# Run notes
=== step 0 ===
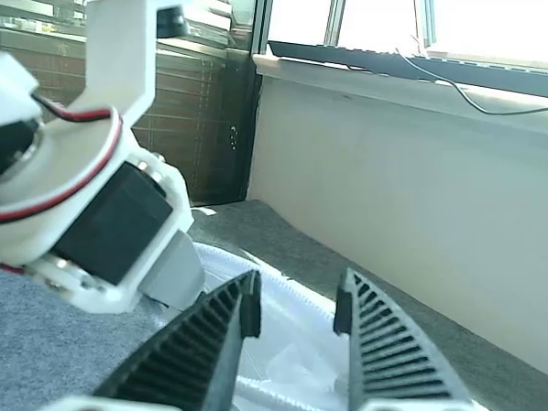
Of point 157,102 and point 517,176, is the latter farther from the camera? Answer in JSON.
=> {"estimate": false}
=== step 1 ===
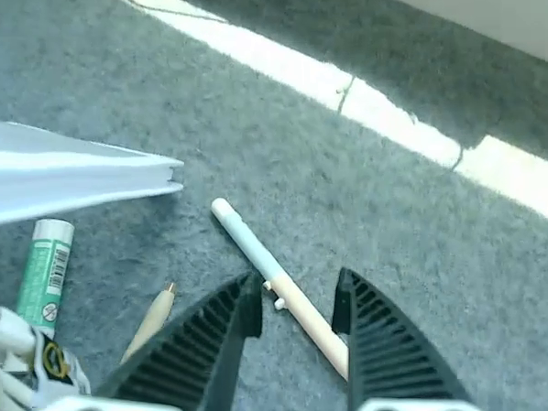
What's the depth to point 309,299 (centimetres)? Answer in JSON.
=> {"estimate_cm": 24.1}
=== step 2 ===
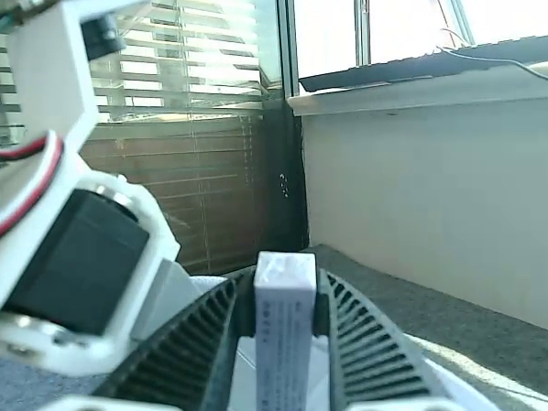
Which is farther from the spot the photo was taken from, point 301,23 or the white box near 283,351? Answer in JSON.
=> {"estimate": "point 301,23"}
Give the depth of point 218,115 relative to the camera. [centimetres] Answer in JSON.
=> {"estimate_cm": 67.8}
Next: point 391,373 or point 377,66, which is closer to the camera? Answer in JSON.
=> {"estimate": "point 391,373"}
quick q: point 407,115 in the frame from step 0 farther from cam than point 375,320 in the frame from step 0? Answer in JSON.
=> {"estimate": true}
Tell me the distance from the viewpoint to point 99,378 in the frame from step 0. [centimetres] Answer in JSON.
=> {"estimate_cm": 35.1}
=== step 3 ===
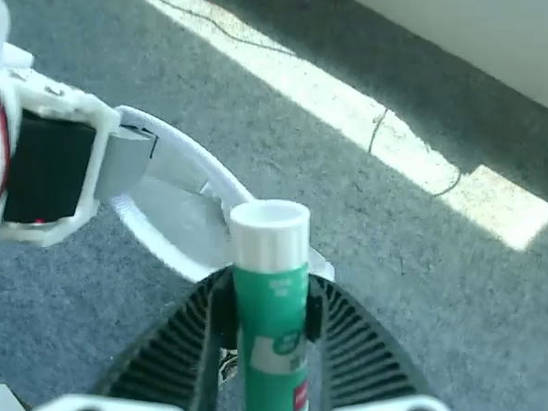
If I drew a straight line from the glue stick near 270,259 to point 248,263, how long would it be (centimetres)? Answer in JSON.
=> {"estimate_cm": 0.7}
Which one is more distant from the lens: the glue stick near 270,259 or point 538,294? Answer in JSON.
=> {"estimate": "point 538,294"}
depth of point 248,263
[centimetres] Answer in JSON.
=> {"estimate_cm": 11.3}
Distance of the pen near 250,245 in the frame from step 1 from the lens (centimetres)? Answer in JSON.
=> {"estimate_cm": 24.6}
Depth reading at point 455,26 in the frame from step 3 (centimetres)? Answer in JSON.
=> {"estimate_cm": 43.2}
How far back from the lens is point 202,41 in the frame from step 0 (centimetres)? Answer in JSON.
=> {"estimate_cm": 69.0}
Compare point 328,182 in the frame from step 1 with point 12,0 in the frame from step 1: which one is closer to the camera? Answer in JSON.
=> {"estimate": "point 328,182 in the frame from step 1"}
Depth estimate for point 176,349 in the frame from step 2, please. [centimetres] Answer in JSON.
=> {"estimate_cm": 9.2}
